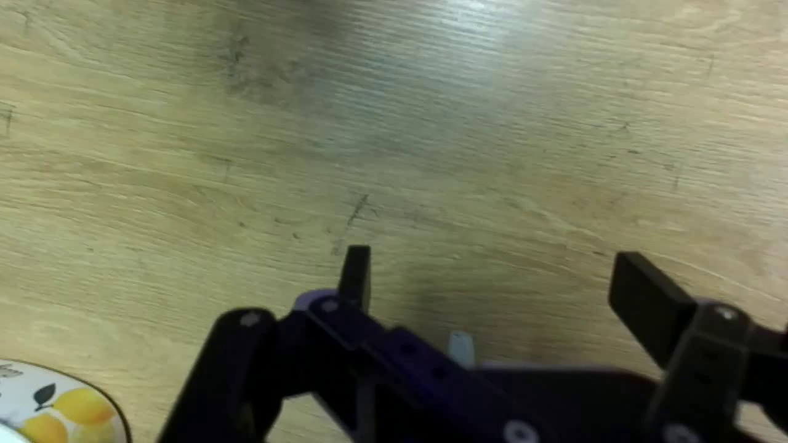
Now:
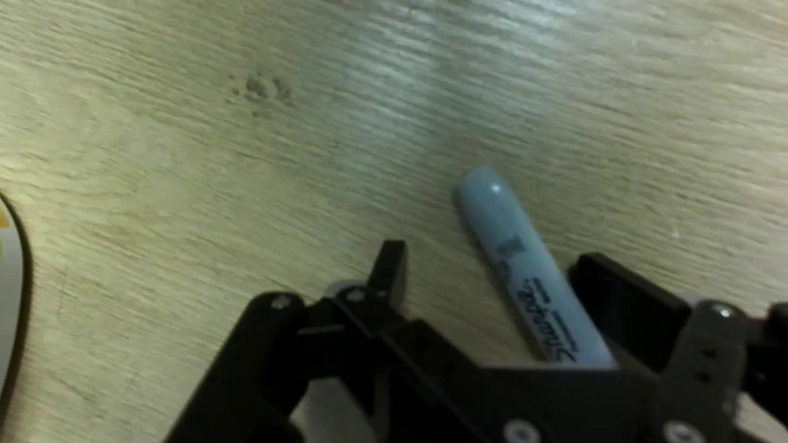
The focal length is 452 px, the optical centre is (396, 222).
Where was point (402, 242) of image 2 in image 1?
on the gripper
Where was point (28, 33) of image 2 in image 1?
[102, 303]
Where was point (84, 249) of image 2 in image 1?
[158, 420]
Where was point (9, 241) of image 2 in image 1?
[118, 425]
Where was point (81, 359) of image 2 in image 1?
out of view
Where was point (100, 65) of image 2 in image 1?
[147, 317]
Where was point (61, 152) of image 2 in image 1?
[135, 368]
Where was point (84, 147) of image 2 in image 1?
[147, 364]
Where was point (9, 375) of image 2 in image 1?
out of view
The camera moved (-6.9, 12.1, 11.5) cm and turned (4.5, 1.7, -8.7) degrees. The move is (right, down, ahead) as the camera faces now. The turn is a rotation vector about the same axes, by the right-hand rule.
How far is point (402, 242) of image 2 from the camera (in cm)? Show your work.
Match in image 1: it moves with the camera, so can't triangulate
Depth by eye: about 15.5 cm
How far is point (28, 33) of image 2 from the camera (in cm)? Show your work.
Match in image 1: (102, 303)
Lens distortion: small
Corrected for the turn = (102, 303) rotated by (-4.5, -1.7, 8.7) degrees = (66, 294)
Parallax in y = 294 - 33 = 261 px
Pixels from centre = 294 - 222 = 72 px
Depth = (focal length * move down - pixels from centre * move ahead) / parallax = (452 * 12.1 - 72 * 11.5) / 261 = (5469.2 - 828) / 261 = 4641.2 / 261 = 17.8 cm
